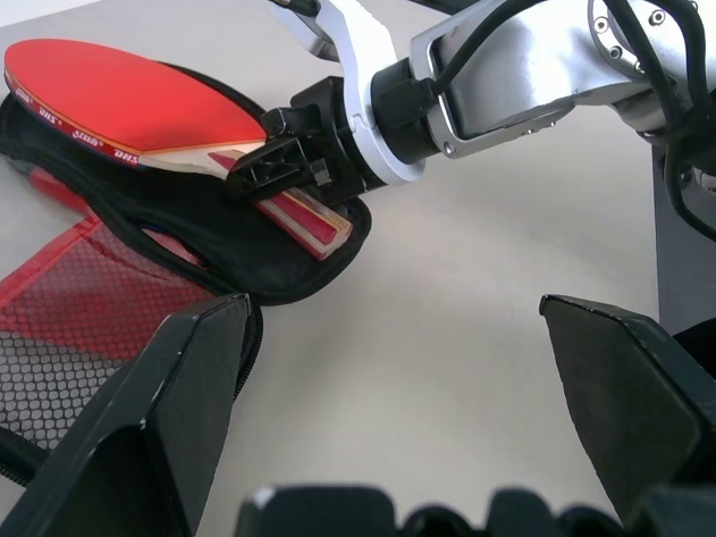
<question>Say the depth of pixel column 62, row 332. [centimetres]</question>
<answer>20</answer>
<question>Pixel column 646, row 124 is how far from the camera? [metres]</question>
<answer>0.21</answer>
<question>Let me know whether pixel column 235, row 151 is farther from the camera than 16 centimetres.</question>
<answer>Yes.</answer>
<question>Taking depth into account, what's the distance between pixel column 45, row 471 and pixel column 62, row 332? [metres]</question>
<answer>0.18</answer>
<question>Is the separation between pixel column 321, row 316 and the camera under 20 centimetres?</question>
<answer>No.</answer>
